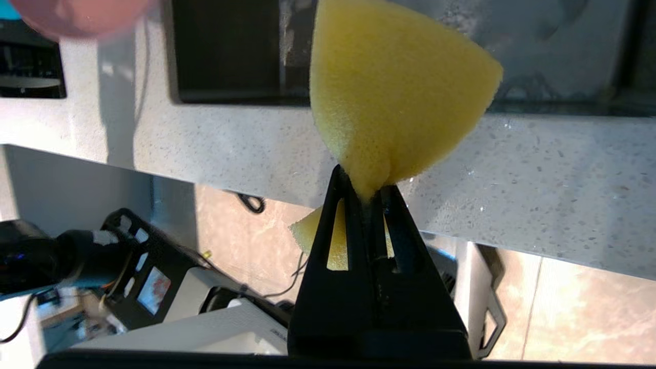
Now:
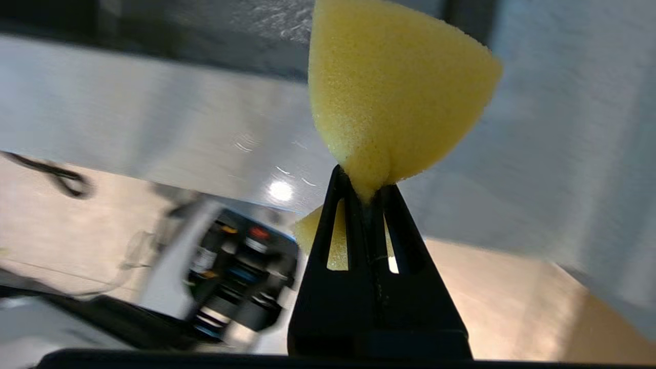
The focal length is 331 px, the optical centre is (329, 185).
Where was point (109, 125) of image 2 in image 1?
[299, 164]
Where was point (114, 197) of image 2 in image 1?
[284, 212]
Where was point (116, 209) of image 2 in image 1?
[285, 223]
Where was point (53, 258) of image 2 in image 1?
[242, 261]
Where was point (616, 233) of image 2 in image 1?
out of view
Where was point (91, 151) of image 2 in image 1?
[287, 186]
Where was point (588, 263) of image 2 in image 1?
out of view
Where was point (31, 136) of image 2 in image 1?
[246, 176]
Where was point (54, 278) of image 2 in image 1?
[243, 278]
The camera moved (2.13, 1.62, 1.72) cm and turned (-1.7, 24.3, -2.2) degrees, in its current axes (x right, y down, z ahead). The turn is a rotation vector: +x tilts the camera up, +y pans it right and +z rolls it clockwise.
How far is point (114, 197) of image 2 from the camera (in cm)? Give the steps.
Same point in image 1: (284, 212)
Lens distortion: small
Corrected for the turn = (284, 212) rotated by (1.7, -24.3, 2.2) degrees = (121, 201)
Shift in x = 121 − 114 = 7 px, too small to triangulate
Depth ≈ 129.9 cm
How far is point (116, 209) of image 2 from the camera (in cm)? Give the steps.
Same point in image 1: (285, 223)
Lens distortion: small
Corrected for the turn = (285, 223) rotated by (1.7, -24.3, 2.2) degrees = (122, 213)
Shift in x = 122 − 116 = 6 px, too small to triangulate
Depth ≈ 130.8 cm
